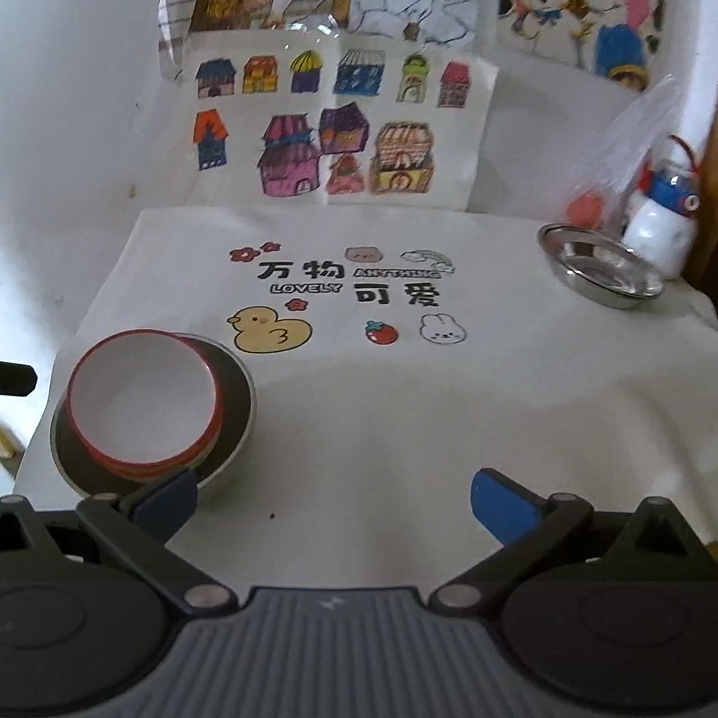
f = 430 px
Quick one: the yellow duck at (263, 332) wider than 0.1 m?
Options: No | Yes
No
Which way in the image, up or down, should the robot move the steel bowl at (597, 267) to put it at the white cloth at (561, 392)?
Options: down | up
down
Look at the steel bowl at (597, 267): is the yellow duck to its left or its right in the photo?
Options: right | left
left
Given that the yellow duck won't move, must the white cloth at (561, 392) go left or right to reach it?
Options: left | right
left
